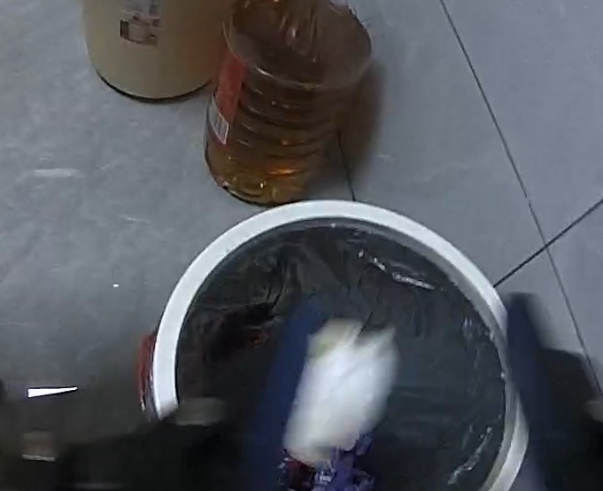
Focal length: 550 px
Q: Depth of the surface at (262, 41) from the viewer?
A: 19.3 inches
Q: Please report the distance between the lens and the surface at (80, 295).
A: 22.5 inches
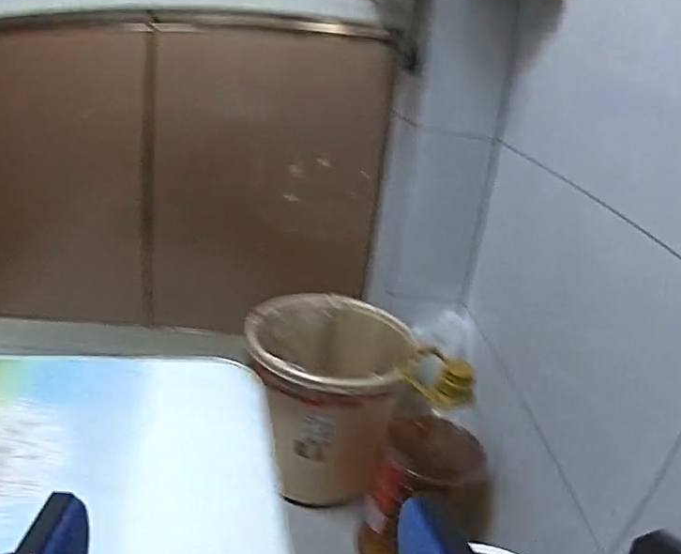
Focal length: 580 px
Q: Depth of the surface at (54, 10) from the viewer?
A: 35.6 inches
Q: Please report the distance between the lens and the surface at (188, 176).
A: 42.4 inches
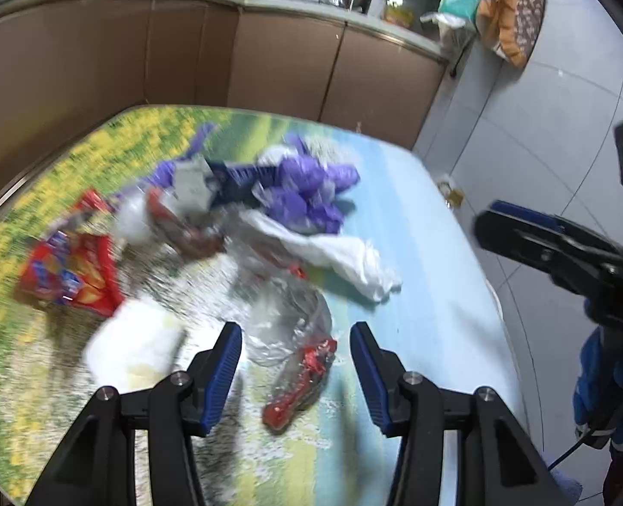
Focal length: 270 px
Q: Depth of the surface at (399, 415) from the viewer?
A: 2.5 inches
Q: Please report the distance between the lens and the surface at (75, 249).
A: 4.4 inches
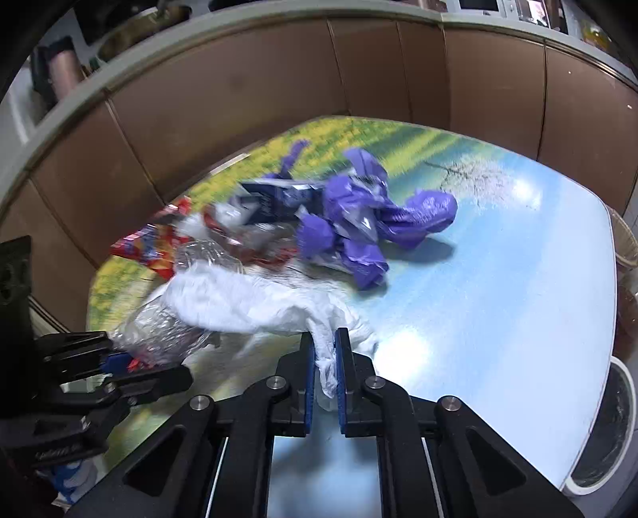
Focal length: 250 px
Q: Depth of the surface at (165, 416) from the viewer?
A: 5.1 inches
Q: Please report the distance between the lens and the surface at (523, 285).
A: 5.3 inches
